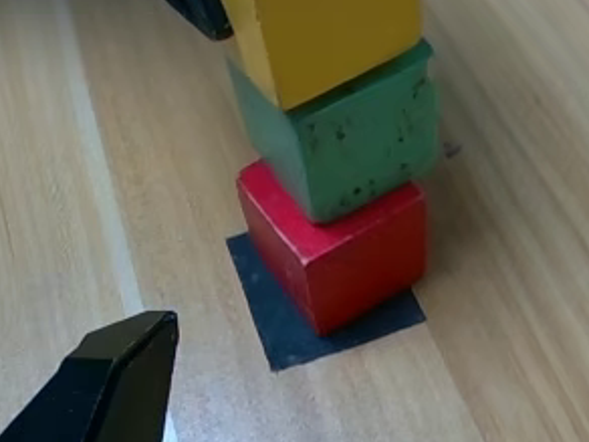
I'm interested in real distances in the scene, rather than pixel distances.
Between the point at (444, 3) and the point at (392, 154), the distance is 14.7 cm.
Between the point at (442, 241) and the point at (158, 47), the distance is 15.3 cm.
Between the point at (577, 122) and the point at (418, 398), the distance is 12.2 cm.
